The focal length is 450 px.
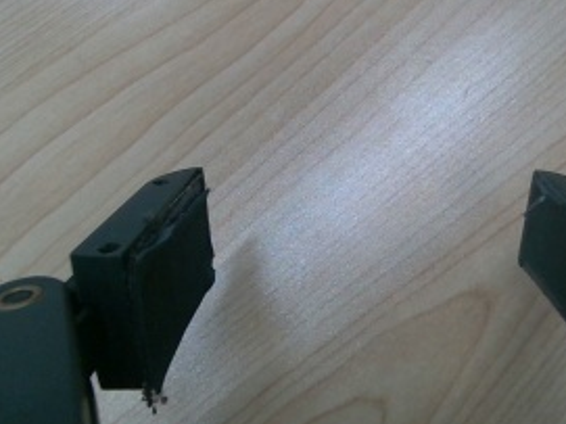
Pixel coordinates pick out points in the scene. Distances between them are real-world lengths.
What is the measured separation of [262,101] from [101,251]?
78 mm

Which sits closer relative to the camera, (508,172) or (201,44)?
(508,172)

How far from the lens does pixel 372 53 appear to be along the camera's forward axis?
0.450 feet

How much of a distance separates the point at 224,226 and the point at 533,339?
0.277ft

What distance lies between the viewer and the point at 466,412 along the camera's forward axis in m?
0.102

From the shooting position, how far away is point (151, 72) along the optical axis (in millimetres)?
146

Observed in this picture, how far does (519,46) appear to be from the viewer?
0.131 metres

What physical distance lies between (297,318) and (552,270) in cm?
6.0

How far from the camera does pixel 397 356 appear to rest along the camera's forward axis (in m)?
0.108

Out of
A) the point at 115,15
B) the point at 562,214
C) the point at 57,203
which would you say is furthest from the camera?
the point at 115,15

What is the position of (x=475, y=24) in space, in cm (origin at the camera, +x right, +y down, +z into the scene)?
(6.1, -5.9, 13.6)

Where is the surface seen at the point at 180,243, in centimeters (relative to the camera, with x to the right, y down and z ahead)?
(-1.9, 0.6, 8.8)

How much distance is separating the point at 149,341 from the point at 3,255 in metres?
0.079

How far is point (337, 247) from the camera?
0.392 ft

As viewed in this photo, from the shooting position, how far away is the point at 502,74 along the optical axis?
12.9 cm

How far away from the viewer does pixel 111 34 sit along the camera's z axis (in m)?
0.154

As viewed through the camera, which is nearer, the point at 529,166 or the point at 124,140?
the point at 529,166

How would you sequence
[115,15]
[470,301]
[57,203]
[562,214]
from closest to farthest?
[562,214] → [470,301] → [57,203] → [115,15]

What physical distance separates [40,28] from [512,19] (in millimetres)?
154

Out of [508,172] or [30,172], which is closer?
[508,172]

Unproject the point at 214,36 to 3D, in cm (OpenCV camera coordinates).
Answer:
(-2.2, -5.6, 14.8)

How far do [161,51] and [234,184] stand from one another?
2.11 inches

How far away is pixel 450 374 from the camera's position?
0.105 meters
